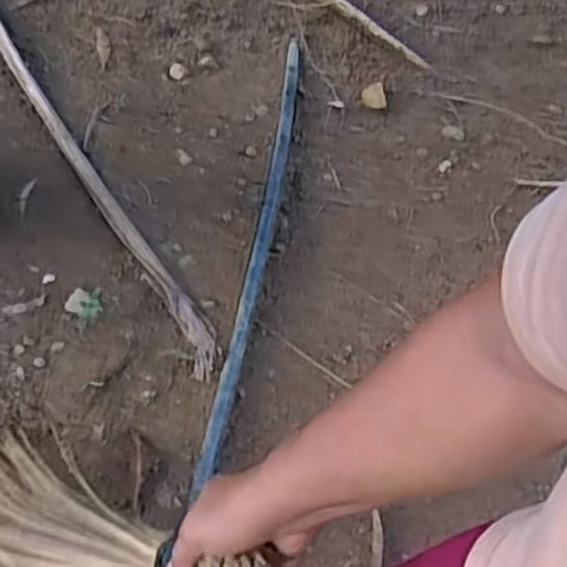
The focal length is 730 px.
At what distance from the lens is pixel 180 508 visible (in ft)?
3.602

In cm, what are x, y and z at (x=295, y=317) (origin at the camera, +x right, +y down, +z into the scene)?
(2.2, 5.8, 129.9)

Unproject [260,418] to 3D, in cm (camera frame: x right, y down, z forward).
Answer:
(-3.8, 21.5, 120.4)

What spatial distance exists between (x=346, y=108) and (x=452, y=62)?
31.7cm

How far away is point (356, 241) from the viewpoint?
4.625 feet

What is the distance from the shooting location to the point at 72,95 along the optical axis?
4.446ft

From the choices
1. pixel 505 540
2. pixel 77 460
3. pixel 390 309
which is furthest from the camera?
pixel 390 309

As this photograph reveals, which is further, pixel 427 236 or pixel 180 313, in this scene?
pixel 427 236

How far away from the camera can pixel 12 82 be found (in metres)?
1.335

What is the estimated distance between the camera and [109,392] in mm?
1147

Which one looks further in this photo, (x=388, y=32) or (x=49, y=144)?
(x=388, y=32)

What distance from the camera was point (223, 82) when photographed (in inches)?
56.89

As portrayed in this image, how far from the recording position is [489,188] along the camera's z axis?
1547mm

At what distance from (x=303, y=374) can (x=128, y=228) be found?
39.0 centimetres

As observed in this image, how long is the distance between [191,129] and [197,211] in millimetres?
183

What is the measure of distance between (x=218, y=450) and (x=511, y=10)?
4.398 feet

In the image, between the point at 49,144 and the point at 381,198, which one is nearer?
the point at 49,144

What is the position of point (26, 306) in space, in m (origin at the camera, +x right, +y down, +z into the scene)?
(-0.418, 0.036, 1.186)

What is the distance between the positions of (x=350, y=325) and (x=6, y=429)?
0.592m

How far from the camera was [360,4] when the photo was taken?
1621 mm

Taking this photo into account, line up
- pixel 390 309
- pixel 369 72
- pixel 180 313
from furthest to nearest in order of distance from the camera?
pixel 369 72 → pixel 390 309 → pixel 180 313

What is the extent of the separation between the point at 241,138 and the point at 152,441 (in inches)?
23.71

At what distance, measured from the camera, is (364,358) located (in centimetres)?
129.4
